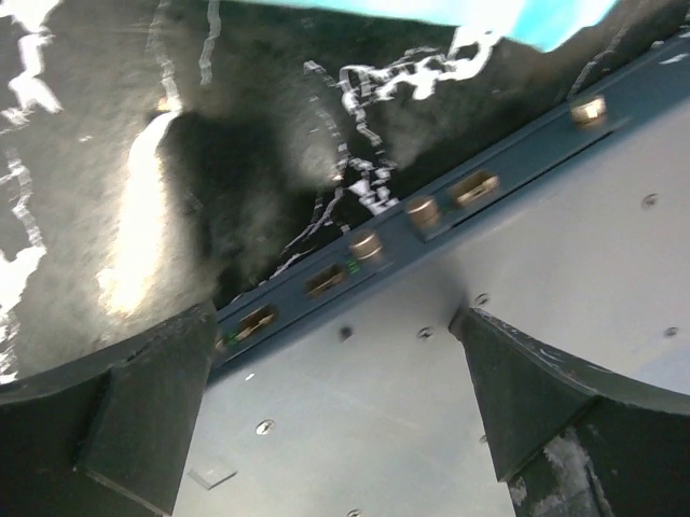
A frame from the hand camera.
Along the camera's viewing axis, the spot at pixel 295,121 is 155 millimeters out.
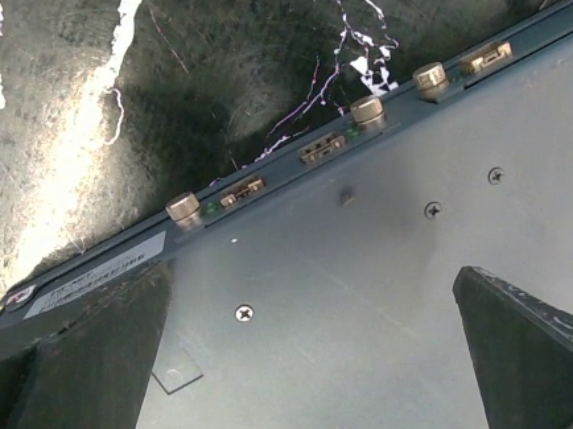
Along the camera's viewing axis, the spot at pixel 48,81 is 176 millimeters out.
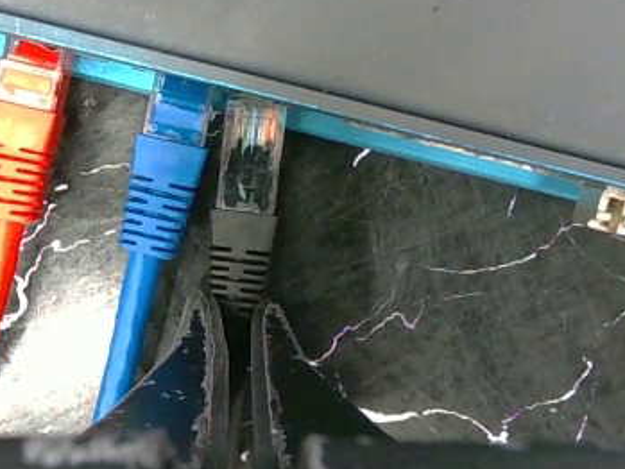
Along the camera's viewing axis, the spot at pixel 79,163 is 145 millimeters out.
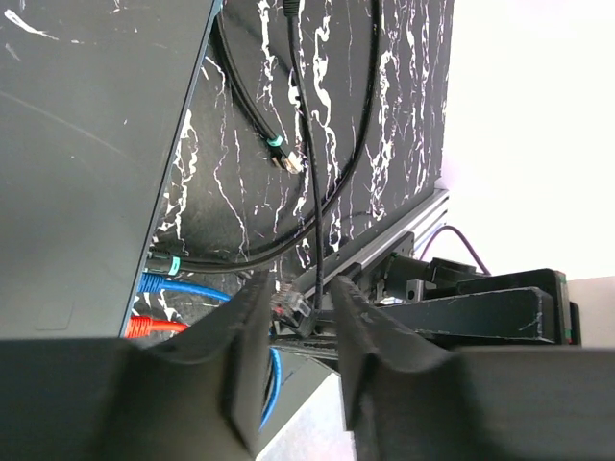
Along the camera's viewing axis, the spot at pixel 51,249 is 155 millimeters out.
